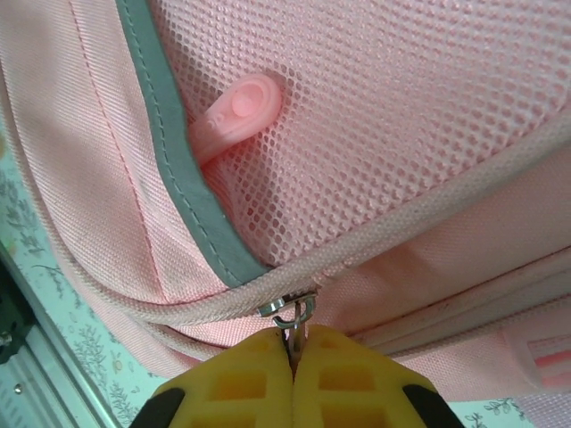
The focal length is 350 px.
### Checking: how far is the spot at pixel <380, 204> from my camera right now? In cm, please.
roughly 7.2 centimeters

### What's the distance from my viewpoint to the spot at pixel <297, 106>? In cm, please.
roughly 8.0 centimeters

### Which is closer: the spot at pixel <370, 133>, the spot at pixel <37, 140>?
the spot at pixel <370, 133>

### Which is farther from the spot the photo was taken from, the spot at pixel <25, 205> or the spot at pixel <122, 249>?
the spot at pixel <25, 205>

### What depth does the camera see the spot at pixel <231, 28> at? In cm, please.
roughly 8.6 centimeters

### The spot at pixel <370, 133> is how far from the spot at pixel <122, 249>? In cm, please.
roughly 7.8 centimeters

